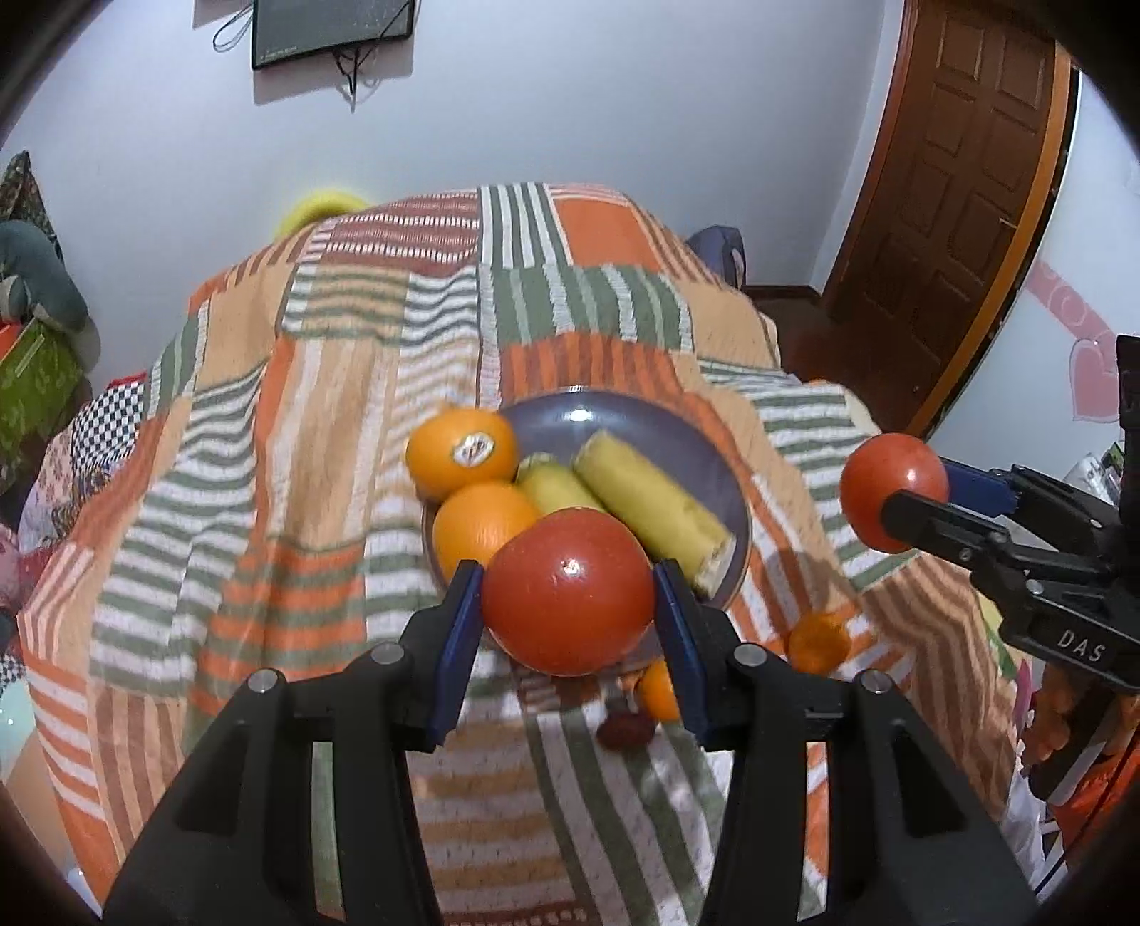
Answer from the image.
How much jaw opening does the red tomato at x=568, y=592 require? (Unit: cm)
4.4 centimeters
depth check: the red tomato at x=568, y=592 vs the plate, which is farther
The plate
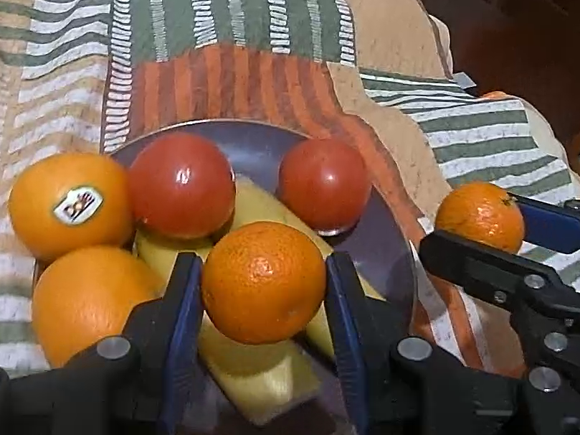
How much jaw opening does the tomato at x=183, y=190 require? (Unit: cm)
4.5 centimeters
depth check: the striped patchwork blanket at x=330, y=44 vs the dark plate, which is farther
The striped patchwork blanket
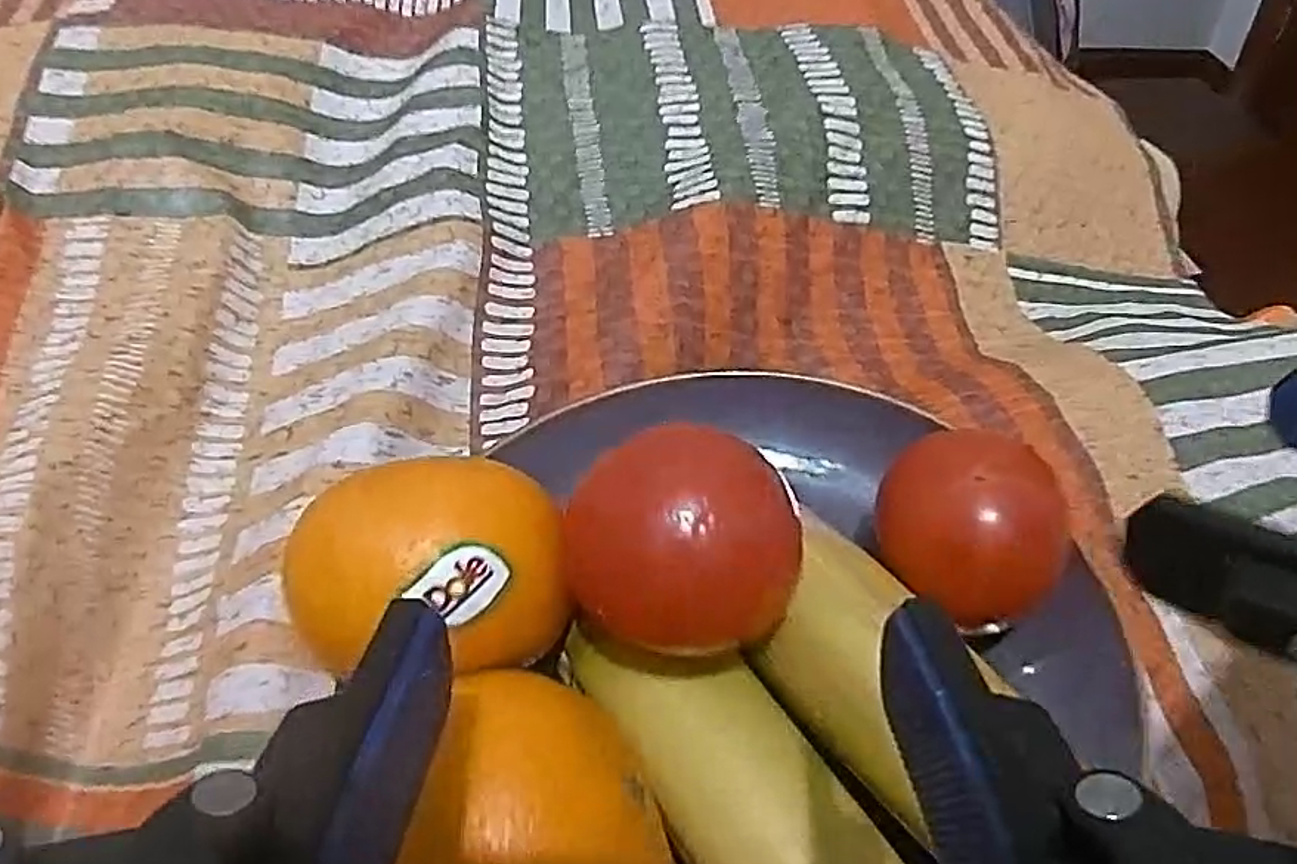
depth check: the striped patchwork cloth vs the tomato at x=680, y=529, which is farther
The striped patchwork cloth
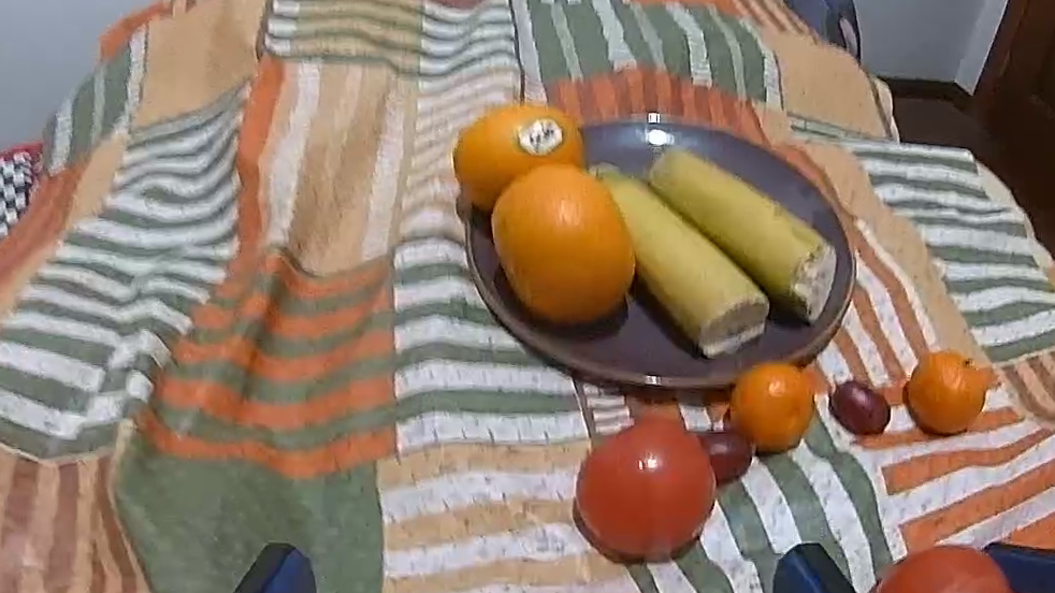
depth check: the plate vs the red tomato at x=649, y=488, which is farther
The plate
